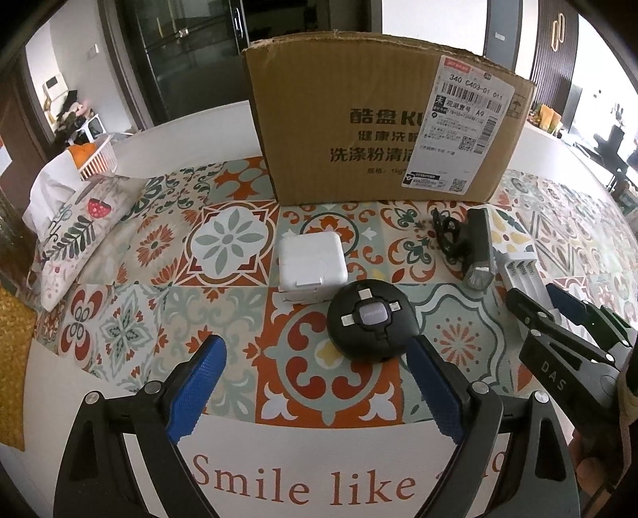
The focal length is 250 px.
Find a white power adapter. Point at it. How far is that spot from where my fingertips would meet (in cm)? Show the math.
Where the fingertips would meet: pixel (315, 334), depth ≈ 13.1 cm
White power adapter: pixel (311, 263), depth ≈ 16.1 cm
Ahead = object depth − fingertip depth = 16.1 − 13.1 = 3.0 cm
Right of the fingertips ≈ -0.3 cm
Down from the fingertips ≈ -4.0 cm
Straight-line distance = √(ahead² + right² + down²) = √(3.0² + (-0.3)² + (-4.0)²) = 5.0 cm
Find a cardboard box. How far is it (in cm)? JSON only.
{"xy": [383, 120], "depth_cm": 15.2}
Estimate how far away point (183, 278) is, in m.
0.197
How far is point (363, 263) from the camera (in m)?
0.192
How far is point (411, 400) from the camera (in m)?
0.134
